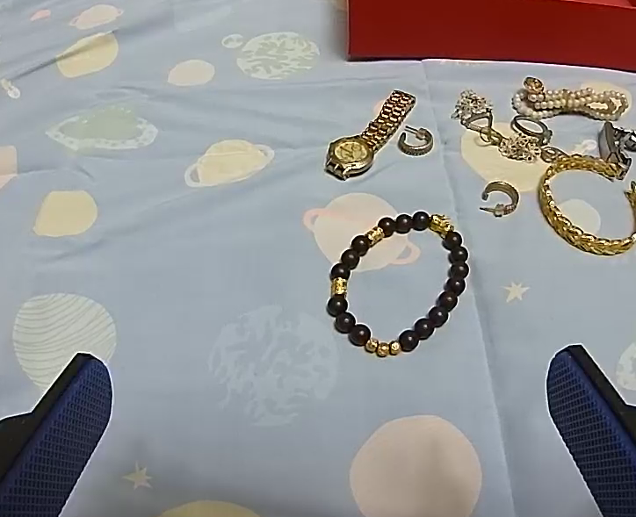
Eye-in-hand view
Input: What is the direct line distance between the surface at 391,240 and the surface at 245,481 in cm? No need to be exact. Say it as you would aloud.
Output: twelve centimetres
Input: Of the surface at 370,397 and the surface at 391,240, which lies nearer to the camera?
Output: the surface at 370,397
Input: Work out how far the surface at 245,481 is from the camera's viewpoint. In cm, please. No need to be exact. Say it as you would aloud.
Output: eighteen centimetres
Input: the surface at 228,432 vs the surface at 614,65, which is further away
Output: the surface at 614,65
